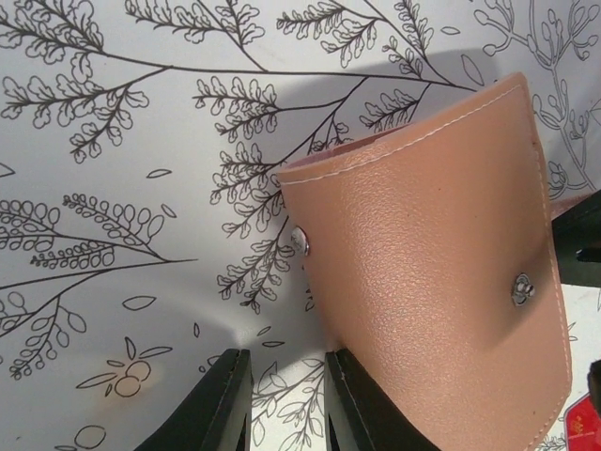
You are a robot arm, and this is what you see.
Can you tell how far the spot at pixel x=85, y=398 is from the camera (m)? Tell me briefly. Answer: 0.082 meters from the camera.
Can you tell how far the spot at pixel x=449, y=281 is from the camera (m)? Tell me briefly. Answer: 0.095 meters from the camera.
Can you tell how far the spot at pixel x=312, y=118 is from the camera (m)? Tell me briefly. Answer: 0.096 meters from the camera.
